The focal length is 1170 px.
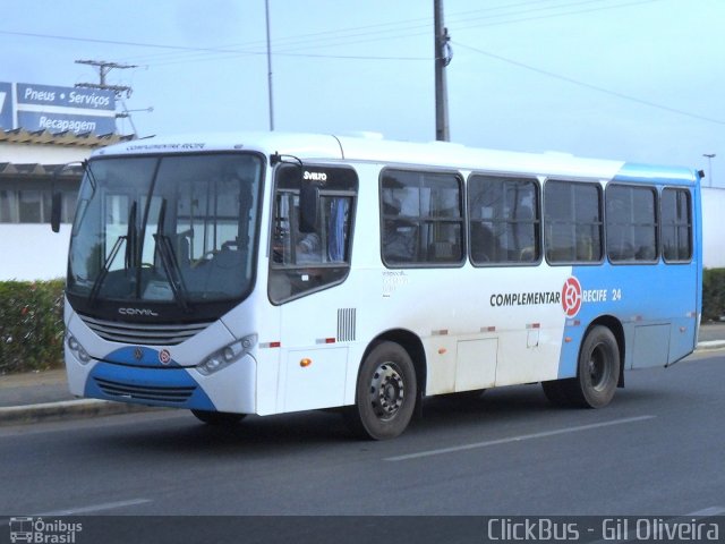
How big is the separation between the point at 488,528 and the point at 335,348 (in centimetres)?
345

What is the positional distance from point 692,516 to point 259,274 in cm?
421

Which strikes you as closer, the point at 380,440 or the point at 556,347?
the point at 380,440

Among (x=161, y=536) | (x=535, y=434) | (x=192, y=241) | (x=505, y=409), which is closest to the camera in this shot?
(x=161, y=536)

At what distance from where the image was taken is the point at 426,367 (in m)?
12.1

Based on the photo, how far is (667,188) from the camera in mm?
15992

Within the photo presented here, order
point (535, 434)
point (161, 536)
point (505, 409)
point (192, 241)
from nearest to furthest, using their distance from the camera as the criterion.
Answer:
point (161, 536), point (192, 241), point (535, 434), point (505, 409)

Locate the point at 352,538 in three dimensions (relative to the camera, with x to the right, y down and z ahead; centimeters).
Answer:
(-6, 173, 762)

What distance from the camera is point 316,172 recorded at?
11078 mm

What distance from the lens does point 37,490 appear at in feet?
30.0

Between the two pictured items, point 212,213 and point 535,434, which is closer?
point 212,213

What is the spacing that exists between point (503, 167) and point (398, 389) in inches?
121

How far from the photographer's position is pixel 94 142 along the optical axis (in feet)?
120

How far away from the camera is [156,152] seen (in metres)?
11.0

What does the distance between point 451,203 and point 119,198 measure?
3.56 m

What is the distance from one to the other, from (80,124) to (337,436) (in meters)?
39.4

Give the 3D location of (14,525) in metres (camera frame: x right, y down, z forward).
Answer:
(-2.32, 1.69, 7.82)

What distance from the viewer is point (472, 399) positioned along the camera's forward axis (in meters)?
15.8

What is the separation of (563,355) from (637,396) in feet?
8.83

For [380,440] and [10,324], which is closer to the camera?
[380,440]

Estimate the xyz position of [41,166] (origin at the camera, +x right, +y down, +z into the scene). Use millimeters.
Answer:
(-8642, -2850, 31547)

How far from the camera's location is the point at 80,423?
13.2 metres

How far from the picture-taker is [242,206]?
34.5 ft
